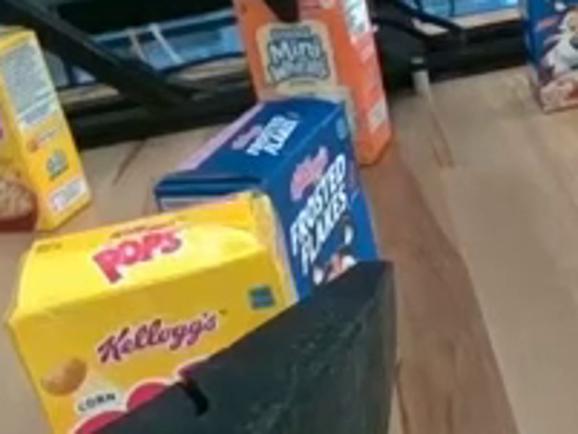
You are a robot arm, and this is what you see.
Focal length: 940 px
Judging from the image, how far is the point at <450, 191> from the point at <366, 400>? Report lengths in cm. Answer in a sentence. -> It comes to 47.8 centimetres.
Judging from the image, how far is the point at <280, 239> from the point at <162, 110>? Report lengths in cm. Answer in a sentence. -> It comes to 49.1 centimetres.
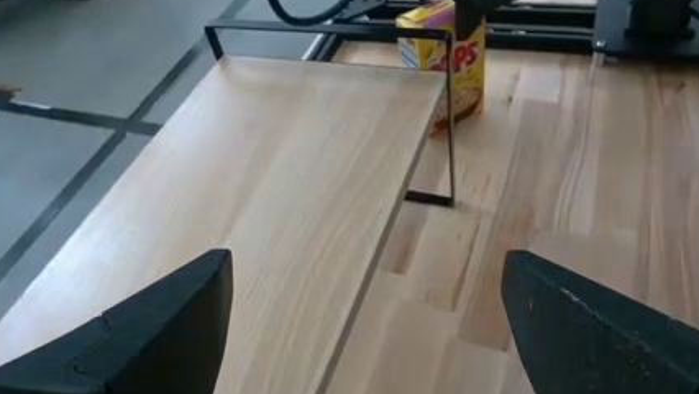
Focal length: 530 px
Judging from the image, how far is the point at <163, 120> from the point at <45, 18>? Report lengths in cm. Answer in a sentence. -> It comes to 149.2 centimetres.
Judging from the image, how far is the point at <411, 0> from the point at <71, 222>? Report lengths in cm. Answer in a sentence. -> It comes to 153.9 centimetres.
